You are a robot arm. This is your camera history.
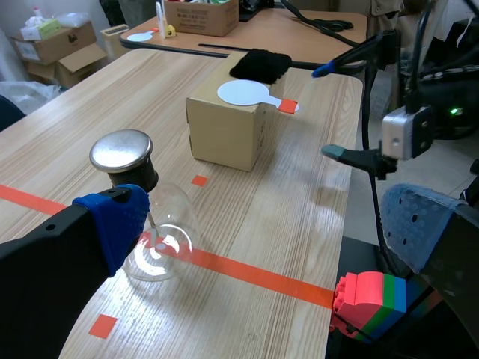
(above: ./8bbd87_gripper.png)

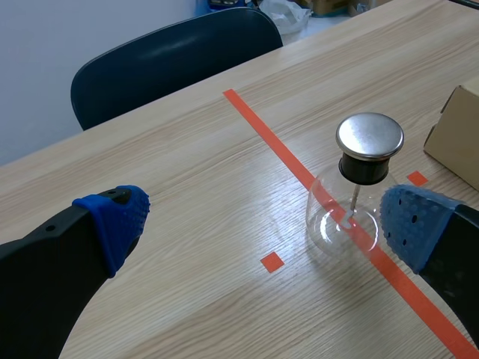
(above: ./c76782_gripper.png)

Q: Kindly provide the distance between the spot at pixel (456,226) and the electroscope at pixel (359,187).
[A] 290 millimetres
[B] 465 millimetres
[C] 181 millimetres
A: [C]
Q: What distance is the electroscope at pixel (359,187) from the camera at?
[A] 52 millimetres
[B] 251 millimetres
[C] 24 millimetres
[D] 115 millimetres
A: [B]
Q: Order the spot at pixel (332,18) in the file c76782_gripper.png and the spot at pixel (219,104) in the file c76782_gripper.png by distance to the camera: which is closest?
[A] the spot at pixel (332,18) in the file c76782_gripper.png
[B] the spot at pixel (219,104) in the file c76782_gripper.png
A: [B]
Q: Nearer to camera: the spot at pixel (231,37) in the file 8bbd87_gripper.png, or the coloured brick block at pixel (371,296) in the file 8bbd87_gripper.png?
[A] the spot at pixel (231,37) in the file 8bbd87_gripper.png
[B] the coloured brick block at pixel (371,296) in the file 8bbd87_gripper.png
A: [B]
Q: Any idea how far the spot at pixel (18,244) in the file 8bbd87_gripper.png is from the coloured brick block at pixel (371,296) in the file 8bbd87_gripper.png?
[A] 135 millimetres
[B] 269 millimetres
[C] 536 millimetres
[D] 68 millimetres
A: [B]
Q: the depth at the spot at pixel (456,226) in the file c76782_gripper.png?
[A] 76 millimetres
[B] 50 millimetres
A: [A]
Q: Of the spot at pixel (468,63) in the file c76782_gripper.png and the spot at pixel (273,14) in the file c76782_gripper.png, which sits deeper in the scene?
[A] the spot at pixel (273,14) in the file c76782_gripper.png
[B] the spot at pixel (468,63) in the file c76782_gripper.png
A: [A]
